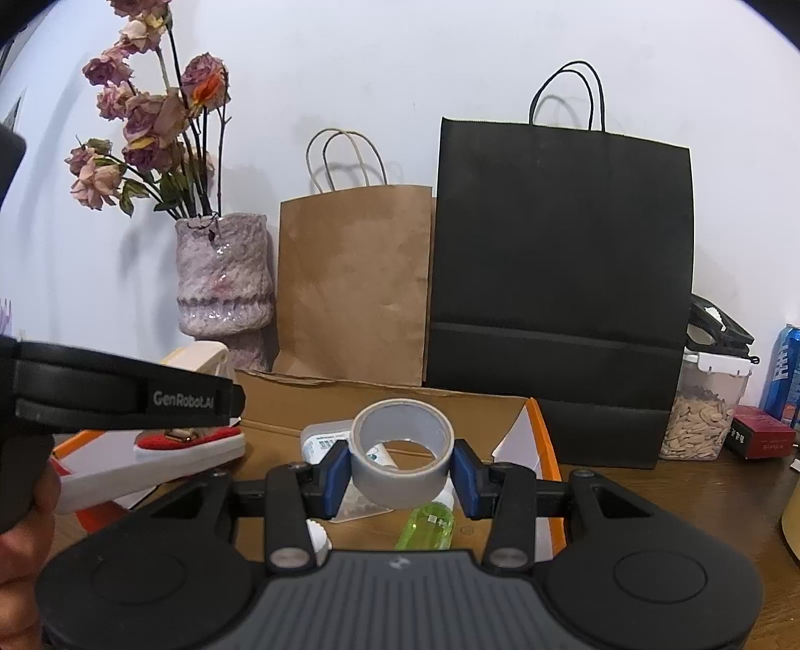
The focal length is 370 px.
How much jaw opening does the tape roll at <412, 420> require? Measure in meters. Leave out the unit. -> 0.037
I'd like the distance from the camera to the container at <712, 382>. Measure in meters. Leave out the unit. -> 0.280
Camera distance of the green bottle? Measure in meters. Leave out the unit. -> 0.217
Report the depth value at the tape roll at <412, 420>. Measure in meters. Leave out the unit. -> 0.153
